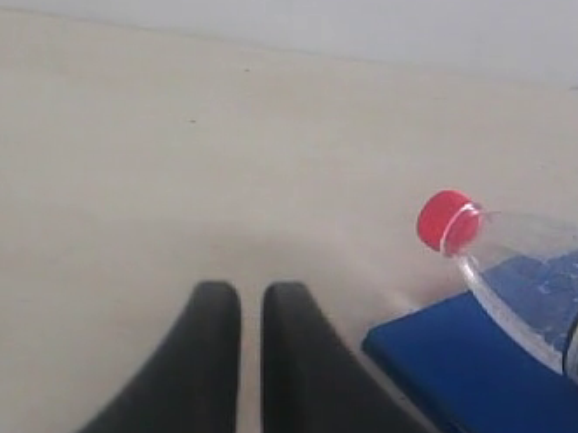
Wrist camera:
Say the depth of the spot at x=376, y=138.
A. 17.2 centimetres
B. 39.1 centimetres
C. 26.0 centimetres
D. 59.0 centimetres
D. 59.0 centimetres
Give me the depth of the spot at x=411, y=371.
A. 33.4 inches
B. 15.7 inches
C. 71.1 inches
B. 15.7 inches
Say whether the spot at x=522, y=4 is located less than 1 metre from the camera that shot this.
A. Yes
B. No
A. Yes
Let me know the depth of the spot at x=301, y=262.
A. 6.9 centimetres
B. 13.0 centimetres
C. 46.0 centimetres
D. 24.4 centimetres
C. 46.0 centimetres
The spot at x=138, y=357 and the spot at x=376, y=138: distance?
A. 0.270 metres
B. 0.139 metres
A. 0.270 metres
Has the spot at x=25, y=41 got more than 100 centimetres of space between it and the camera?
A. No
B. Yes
A. No
